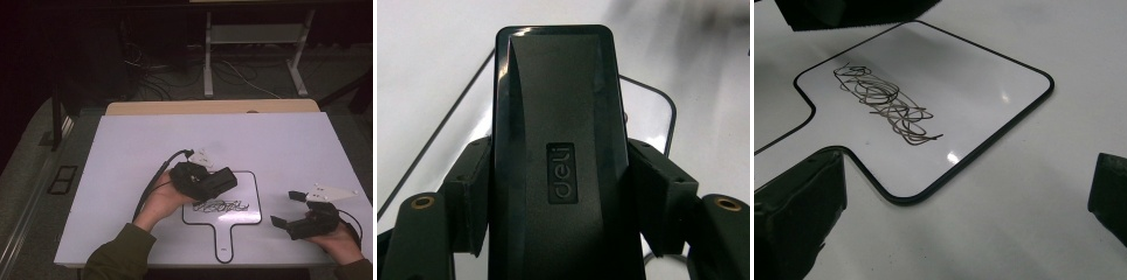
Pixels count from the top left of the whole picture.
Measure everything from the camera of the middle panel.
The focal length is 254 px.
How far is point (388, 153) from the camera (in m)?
0.179
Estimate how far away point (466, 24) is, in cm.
23.8
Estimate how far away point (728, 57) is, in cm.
24.5
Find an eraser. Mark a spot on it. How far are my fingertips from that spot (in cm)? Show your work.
Where the fingertips would meet: pixel (557, 156), depth ≈ 11.4 cm
Eraser: pixel (559, 145), depth ≈ 8.2 cm
Forward = object depth - fingertip depth = 8.2 - 11.4 = -3.2 cm
Right of the fingertips ≈ -0.2 cm
Down from the fingertips ≈ -0.6 cm
Total distance = √(forward² + right² + down²) = √((-3.2)² + (-0.2)² + (-0.6)²) = 3.3 cm
